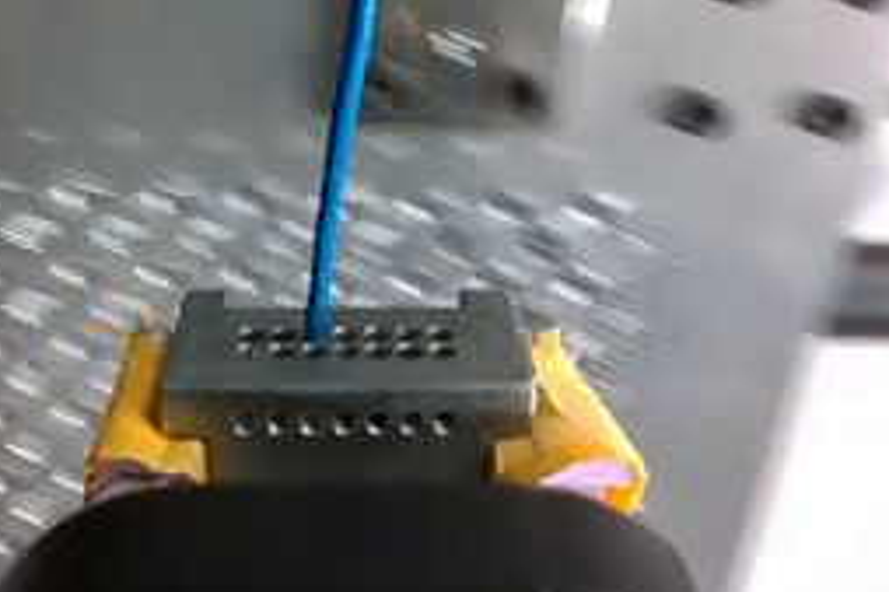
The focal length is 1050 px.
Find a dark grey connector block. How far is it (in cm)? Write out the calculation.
Location: (379, 404)
Edges: (162, 387), (533, 387)
Span in the image = 533 - 162 = 371 px
Actual span ~ 4.0 cm
Depth = focal length * actual span / span in the image = 1050 * 4.0 / 371 = 11.3 cm
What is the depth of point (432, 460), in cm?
11.6
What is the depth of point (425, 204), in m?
0.24
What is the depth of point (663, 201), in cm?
24.4
